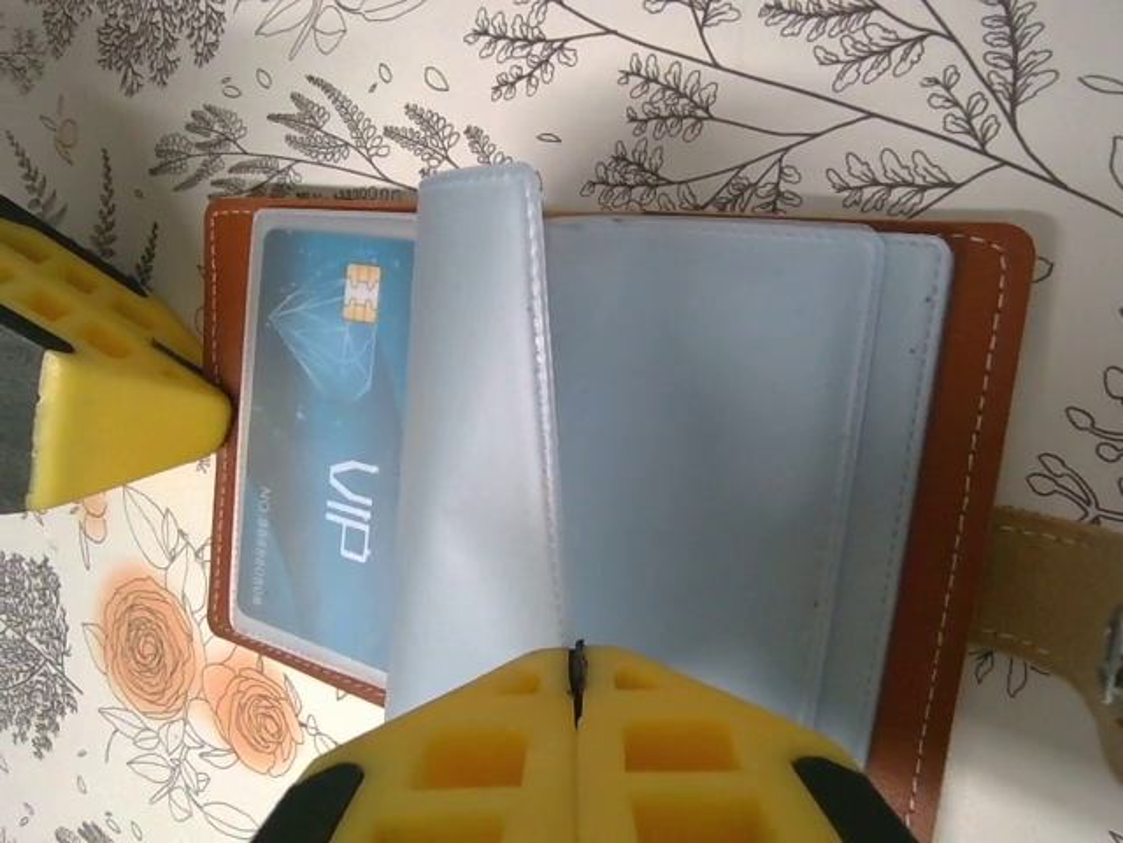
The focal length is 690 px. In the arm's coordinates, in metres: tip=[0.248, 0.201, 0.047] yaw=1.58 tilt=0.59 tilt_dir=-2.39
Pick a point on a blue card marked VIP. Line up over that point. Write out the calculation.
Blue card marked VIP: pixel (321, 439)
Going straight down, the gripper lands at: (629, 632)
Offset right in the picture ~ -0.067 m
Offset up in the picture ~ 0.032 m
Picture right, in the arm's axes = (cos(yaw), sin(yaw)) = (cos(1.58), sin(1.58)) = (-0.009, 1.000)
Picture up, in the arm's axes = (-sin(yaw), cos(yaw)) = (-1.000, -0.009)
Move = offset right * picture right + offset up * picture up = -0.067 * (-0.009, 1.000) + 0.032 * (-1.000, -0.009) = (-0.031, -0.067) m
New position = tip + move = (0.248, 0.201) + (-0.031, -0.067) = (0.217, 0.134) m
Length of the move = sqrt((-0.031)**2 + (-0.067)**2) = 0.074 m
Lined up already (within 0.02 m)? 0.074 >= 0.02, so no
